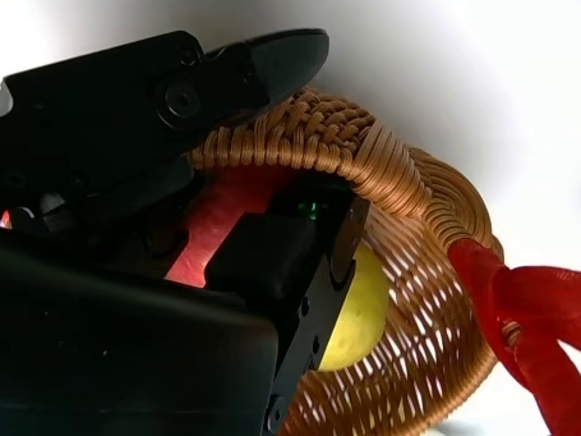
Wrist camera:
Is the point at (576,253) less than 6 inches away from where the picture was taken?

No

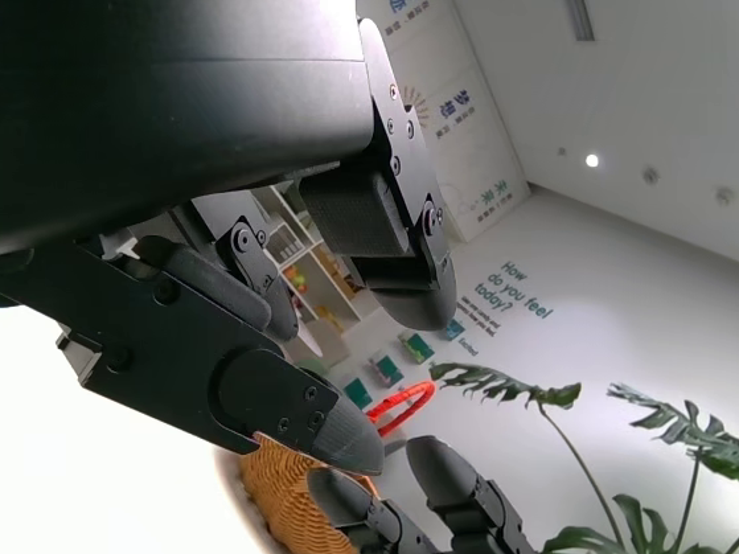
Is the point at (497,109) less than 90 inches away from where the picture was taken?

No

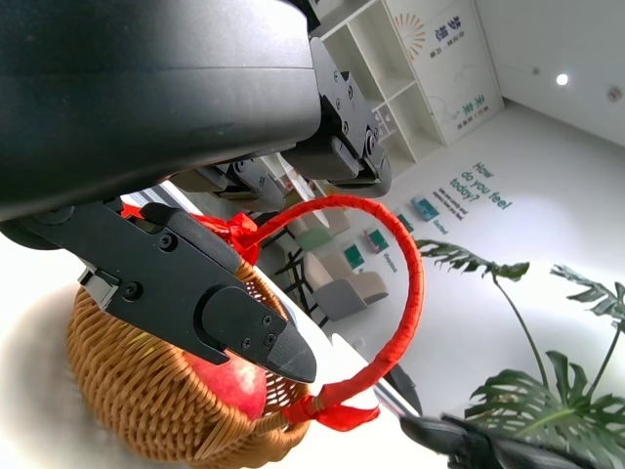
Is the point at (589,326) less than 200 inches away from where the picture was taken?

Yes

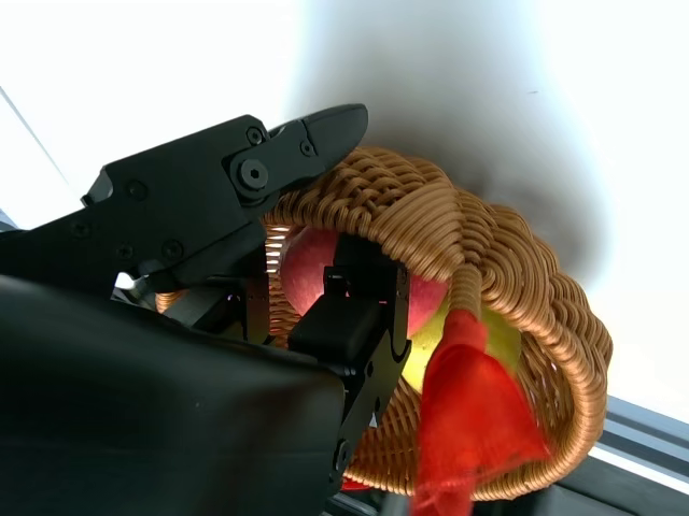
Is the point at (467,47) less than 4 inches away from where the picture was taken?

No

